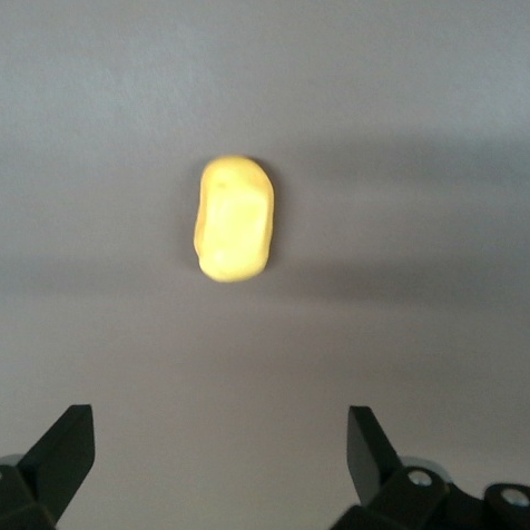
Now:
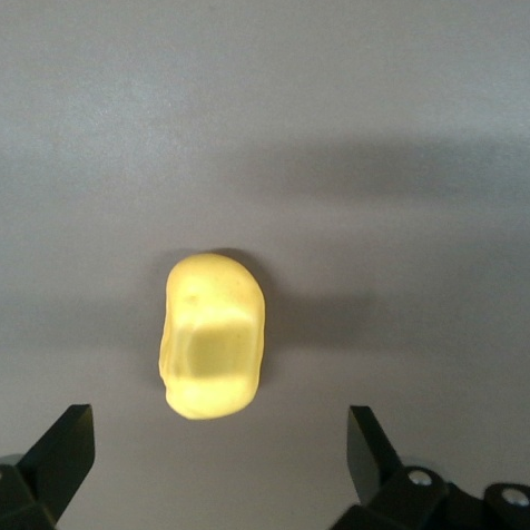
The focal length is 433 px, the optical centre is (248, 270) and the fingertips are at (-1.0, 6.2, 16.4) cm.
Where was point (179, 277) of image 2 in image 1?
[212, 170]
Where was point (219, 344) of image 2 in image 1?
[241, 217]
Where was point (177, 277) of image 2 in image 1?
[210, 170]
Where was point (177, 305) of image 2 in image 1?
[210, 189]
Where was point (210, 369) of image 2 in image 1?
[234, 236]
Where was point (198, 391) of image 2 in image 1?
[224, 253]
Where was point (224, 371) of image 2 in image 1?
[243, 237]
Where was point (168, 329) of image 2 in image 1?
[202, 210]
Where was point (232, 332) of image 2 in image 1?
[250, 207]
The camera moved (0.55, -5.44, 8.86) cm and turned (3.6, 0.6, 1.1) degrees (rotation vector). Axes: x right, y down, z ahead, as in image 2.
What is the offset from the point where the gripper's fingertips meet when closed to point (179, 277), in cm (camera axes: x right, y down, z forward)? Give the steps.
Match in image 1: (212, 170)
Lens distortion: small
Without the rotation = (212, 170) rotated by (-3.6, -0.6, -1.1) degrees = (206, 199)
Shift in y = 199 − 277 = -78 px
Pixels from centre = 199 − 270 = -71 px
Depth = (focal length × move down − pixels from centre × move ahead) / shift = (433 × (-5.44) − (-71) × 8.86) / (-78) = (-2355.52 − (-629.06)) / (-78) = -1726.46 / (-78) = 22.1 cm
Right of the camera = (x − centre x) × depth / focal length = (179 − 248) × 22.1 / 433 = -3.5 cm
Down from the camera = (y − centre y) × depth / focal length = (277 − 270) × 22.1 / 433 = 0.4 cm
Offset = (right, down, depth) − fingertips = (-3.5, 0.4, 22.1) − (-1.0, 6.2, 16.4) = (-2.5, -5.8, 5.7) cm
Between the fingers? no
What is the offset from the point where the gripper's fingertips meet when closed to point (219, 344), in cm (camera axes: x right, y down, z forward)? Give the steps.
Match in image 1: (241, 217)
Lens distortion: small
Without the rotation = (241, 217) rotated by (-3.6, -0.6, -1.1) degrees = (236, 245)
Shift in y = 245 − 344 = -99 px
Pixels from centre = 245 − 270 = -25 px
Depth = (focal length × move down − pixels from centre × move ahead) / shift = (433 × (-5.44) − (-25) × 8.86) / (-99) = (-2355.52 − (-221.5)) / (-99) = -2134.02 / (-99) = 21.6 cm
Right of the camera = (x − centre x) × depth / focal length = (219 − 248) × 21.6 / 433 = -1.4 cm
Down from the camera = (y − centre y) × depth / focal length = (344 − 270) × 21.6 / 433 = 3.7 cm
Offset = (right, down, depth) − fingertips = (-1.4, 3.7, 21.6) − (-1.0, 6.2, 16.4) = (-0.4, -2.5, 5.2) cm
Between the fingers? no
